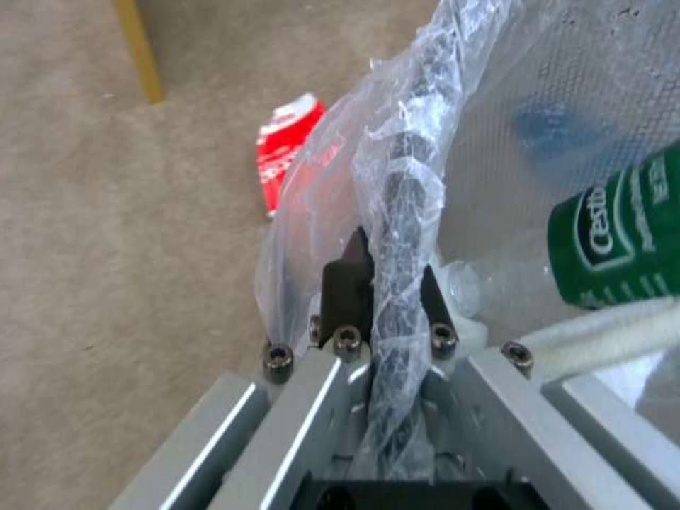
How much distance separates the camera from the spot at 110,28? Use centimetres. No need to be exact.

62 cm

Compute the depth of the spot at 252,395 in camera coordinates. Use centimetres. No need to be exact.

8 cm

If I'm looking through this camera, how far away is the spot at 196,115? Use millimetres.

567 mm

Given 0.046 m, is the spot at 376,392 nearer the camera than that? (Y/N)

N

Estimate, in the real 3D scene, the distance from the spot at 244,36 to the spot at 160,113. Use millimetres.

191 mm

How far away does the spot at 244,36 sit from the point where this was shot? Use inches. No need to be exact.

25 in

